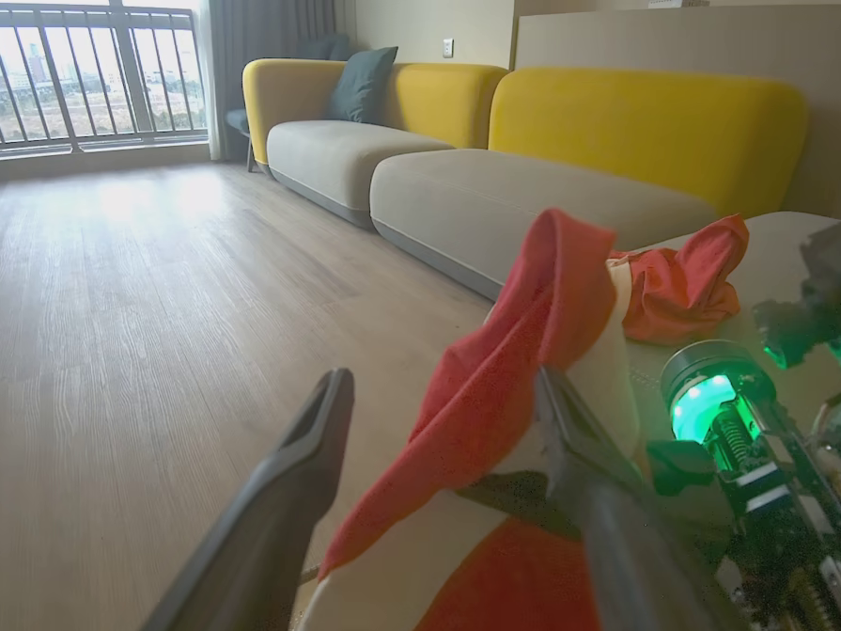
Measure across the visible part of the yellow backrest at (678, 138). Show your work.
True span ≈ 112.1 cm
Endpoints: (492, 117), (799, 153)
Apparent span = sqrt((799 - 492)^2 + (153 - 117)^2) = 309 px
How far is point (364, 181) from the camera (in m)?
1.889
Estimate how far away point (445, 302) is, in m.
1.440
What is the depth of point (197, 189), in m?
2.569
